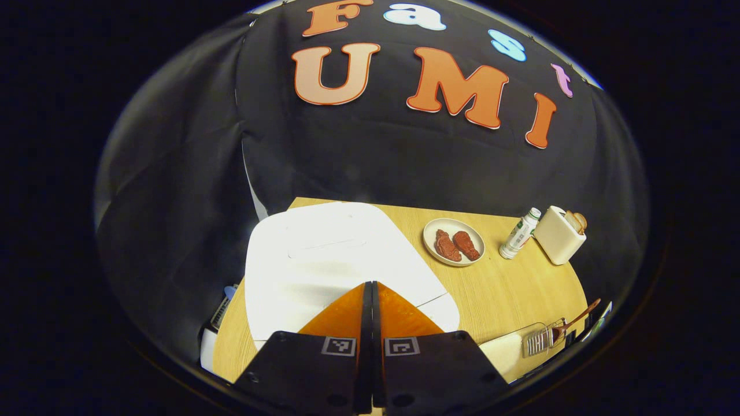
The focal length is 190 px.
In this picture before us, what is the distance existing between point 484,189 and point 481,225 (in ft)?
0.581

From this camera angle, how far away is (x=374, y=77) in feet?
1.410

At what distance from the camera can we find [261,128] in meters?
0.587

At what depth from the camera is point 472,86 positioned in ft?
1.280

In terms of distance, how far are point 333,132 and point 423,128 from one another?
0.298 metres

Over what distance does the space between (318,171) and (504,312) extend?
0.798 m

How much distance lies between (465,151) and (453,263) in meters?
0.421

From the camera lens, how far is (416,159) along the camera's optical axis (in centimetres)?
59.7

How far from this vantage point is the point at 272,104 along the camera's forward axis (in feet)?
1.727

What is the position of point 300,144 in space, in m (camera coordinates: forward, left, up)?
(0.620, 0.256, 0.273)

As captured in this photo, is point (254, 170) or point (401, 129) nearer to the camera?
point (401, 129)

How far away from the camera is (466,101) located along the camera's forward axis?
0.435 meters

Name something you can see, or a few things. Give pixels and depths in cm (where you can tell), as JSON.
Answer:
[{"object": "small bottle", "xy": [521, 234], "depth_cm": 38.4}, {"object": "white container", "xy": [502, 353]}, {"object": "plate", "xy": [433, 231], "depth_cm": 50.0}, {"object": "white toaster", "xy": [558, 236]}, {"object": "white rice cooker", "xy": [335, 254]}, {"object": "wire chopstick holder", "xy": [540, 342]}]

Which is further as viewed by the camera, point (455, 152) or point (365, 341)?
point (455, 152)

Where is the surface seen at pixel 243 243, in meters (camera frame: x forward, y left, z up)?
(0.748, 0.627, -0.199)

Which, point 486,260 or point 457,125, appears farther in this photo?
point 457,125

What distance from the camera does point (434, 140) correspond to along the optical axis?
1.781 ft

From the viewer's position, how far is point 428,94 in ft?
1.456
